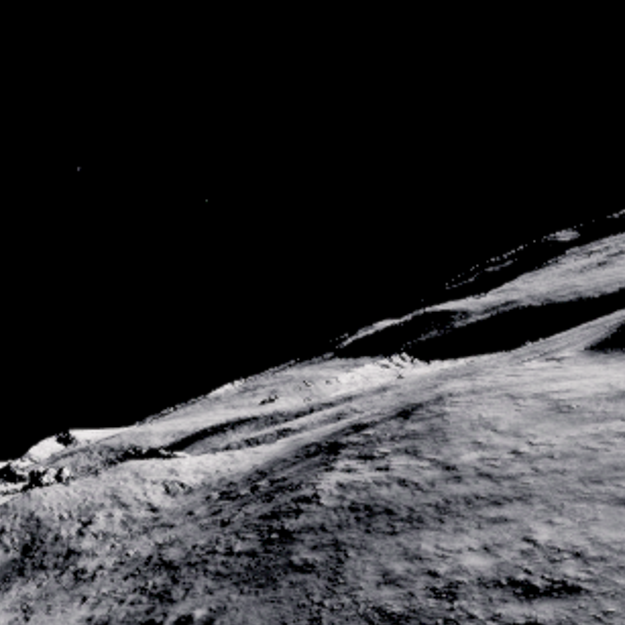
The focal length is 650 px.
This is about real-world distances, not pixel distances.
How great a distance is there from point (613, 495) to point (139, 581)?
12781 mm

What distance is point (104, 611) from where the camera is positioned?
1619 centimetres

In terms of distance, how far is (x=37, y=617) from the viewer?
18.6 m

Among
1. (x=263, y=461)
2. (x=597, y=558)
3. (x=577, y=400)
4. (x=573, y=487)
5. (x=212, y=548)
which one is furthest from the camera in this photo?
(x=263, y=461)

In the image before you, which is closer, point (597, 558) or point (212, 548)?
point (597, 558)

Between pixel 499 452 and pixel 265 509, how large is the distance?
7.16 meters

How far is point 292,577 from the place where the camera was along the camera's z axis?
13031mm

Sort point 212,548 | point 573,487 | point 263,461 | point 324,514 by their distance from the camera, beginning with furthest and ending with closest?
point 263,461 → point 212,548 → point 324,514 → point 573,487

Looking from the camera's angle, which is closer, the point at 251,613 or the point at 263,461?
the point at 251,613

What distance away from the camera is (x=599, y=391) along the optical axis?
2022 cm

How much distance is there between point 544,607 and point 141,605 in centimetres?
1035

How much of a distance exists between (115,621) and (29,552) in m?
15.2

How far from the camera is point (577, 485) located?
509 inches

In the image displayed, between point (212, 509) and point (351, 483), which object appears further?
point (212, 509)

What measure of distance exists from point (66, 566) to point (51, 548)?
3297mm

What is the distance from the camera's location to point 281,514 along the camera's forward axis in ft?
58.6

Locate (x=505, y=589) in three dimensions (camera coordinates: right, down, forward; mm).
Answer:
(2939, 4287, 9758)

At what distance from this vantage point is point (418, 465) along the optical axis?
17.8 meters

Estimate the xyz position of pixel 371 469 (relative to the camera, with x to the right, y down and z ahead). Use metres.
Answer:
(1.71, 4.72, 18.88)

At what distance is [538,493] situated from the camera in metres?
13.2

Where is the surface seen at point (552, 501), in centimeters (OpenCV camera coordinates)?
(464, 376, 1253)

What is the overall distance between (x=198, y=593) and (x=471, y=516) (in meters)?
6.45

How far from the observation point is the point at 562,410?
18.8 meters
